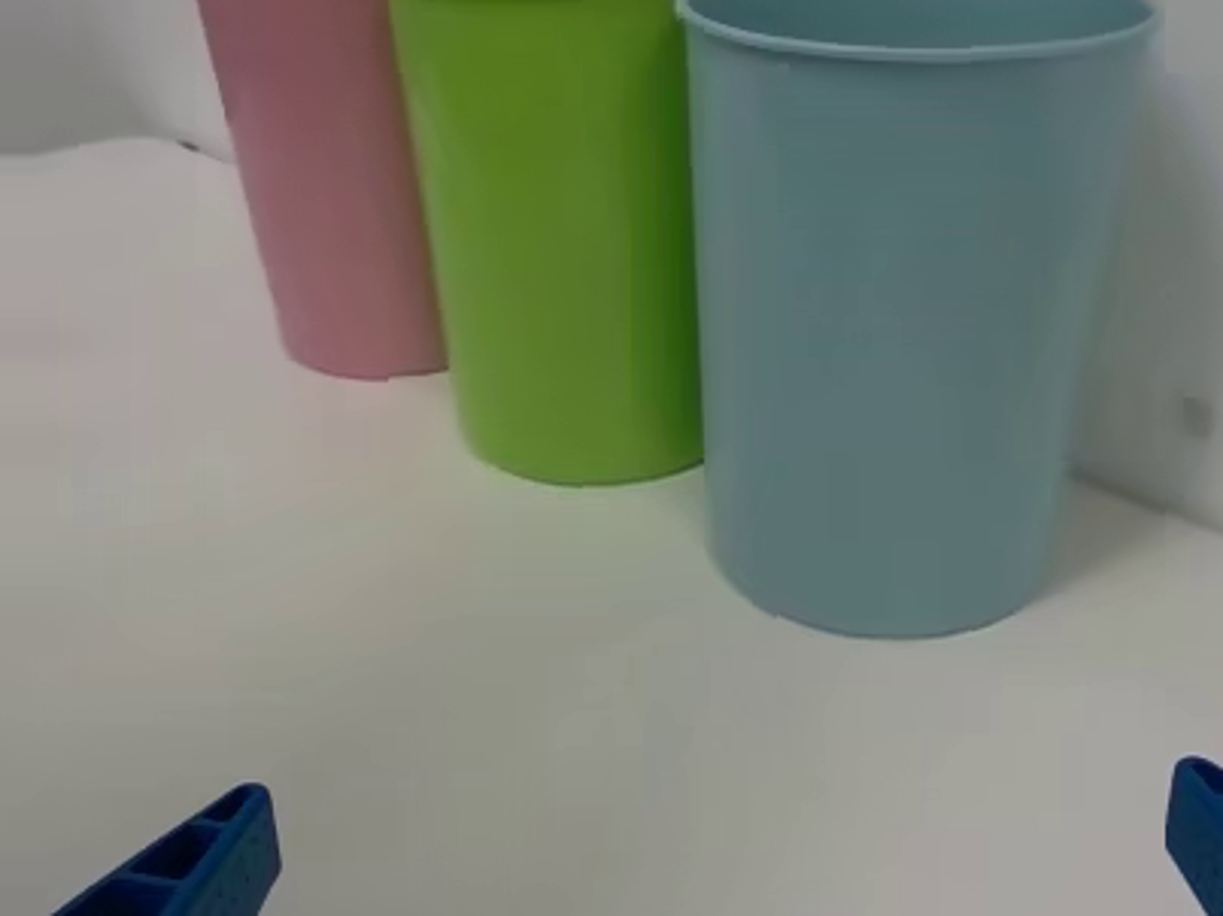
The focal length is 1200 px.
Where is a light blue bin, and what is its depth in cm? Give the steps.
Pixel: (899, 307)
Edge pixels: (699, 300), (1097, 300)
Size in pixels = 1097 − 699 = 398 px
Real size ≈ 14.1 cm
Distance = focal length × real size / size in pixels = 1200 × 14.1 / 398 = 42.5 cm
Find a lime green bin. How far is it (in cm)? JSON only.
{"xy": [562, 222], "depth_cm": 48.8}
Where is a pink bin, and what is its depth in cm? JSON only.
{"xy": [320, 147], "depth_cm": 58.1}
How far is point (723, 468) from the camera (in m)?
0.471
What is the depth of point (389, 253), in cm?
60.8
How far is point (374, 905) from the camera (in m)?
0.357
